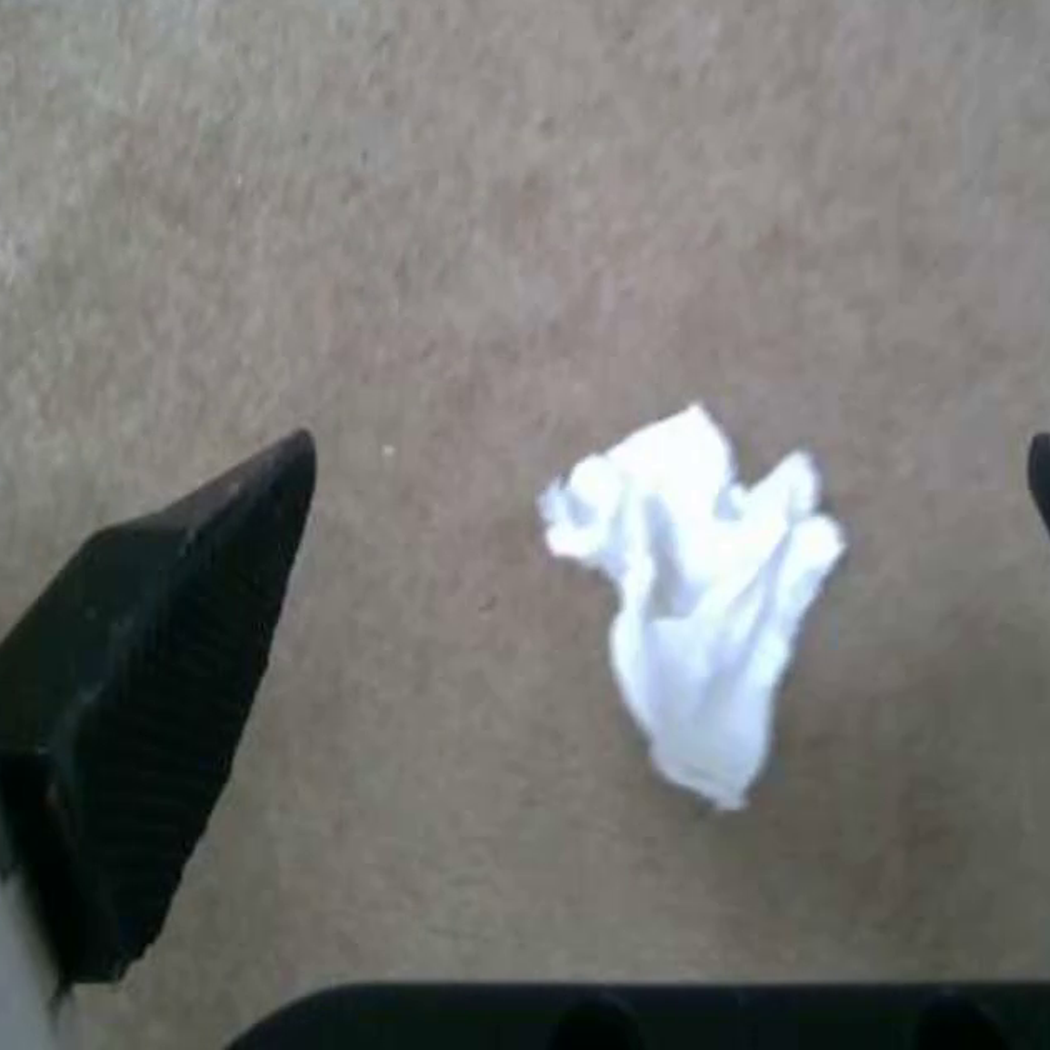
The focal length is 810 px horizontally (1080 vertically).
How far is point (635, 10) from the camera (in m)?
0.348
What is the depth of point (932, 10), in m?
0.342
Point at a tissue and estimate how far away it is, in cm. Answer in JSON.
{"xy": [697, 600], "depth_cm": 25.5}
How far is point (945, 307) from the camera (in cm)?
29.1
